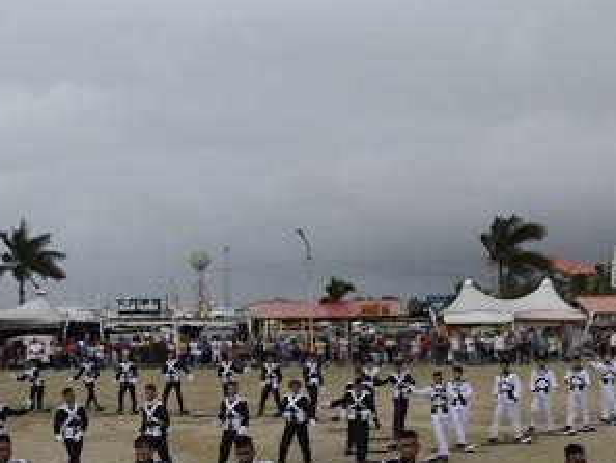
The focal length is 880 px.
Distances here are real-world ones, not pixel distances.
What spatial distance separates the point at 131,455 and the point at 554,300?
3708 cm

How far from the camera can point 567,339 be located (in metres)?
55.9

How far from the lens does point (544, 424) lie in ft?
85.6

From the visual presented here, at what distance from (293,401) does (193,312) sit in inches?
2421

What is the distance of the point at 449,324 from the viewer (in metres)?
53.8

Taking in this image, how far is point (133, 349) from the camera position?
53.0m

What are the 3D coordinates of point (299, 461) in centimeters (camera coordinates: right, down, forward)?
(-21, 546, 2059)

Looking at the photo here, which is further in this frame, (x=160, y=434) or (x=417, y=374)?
(x=417, y=374)

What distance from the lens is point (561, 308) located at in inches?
2062

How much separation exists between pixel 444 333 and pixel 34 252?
137 ft

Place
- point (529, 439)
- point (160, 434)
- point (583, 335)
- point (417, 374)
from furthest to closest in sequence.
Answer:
point (583, 335) → point (417, 374) → point (529, 439) → point (160, 434)

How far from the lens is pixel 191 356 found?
51569 mm

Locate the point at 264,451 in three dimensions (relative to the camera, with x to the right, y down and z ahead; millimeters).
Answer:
(-1111, 5585, 22151)

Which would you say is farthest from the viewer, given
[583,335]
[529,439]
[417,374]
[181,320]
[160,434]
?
[181,320]

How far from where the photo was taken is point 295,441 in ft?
74.3

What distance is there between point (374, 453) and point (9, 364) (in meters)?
37.0

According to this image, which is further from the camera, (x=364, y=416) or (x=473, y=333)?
(x=473, y=333)

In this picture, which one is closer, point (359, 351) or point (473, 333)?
point (359, 351)

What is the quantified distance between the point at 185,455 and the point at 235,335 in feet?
131

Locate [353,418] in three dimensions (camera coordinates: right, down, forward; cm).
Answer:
(102, 422, 1961)

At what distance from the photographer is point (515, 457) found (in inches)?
790

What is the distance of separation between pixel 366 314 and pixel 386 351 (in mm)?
14520

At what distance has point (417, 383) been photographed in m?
40.1
